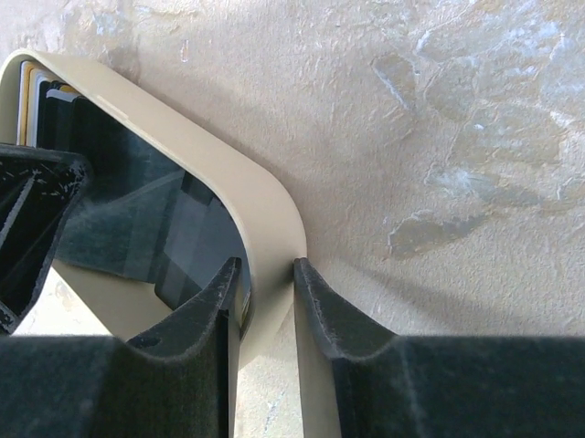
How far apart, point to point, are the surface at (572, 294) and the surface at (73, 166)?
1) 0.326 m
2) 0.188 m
2

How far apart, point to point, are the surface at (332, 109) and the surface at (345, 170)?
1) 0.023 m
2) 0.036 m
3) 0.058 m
1

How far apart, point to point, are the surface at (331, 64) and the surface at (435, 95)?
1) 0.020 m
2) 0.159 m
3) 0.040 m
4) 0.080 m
3

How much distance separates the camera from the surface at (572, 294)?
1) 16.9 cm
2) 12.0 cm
2

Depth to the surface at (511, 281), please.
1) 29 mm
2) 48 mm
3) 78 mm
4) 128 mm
4

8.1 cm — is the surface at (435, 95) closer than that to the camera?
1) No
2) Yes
1

